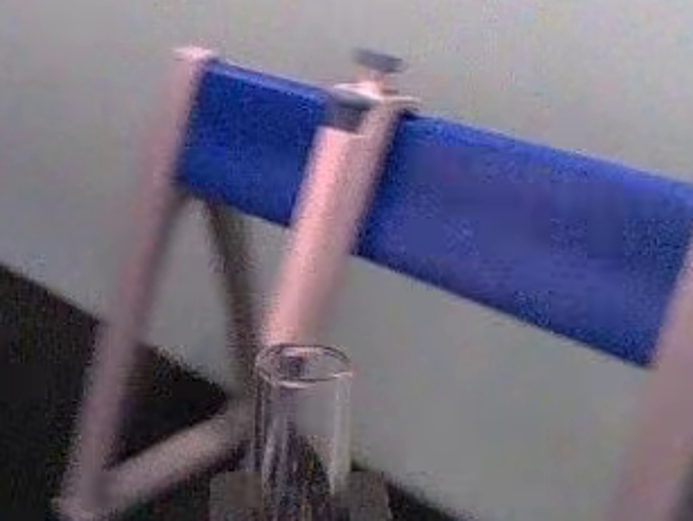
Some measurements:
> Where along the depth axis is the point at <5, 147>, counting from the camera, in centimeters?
77.1 centimeters.
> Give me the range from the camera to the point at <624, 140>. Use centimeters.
44.7 centimeters.
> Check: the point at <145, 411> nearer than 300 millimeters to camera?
No.
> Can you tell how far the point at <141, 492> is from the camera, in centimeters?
53.2 centimeters.
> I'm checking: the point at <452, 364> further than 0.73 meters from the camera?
No.
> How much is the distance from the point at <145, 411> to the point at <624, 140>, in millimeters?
370 millimeters.
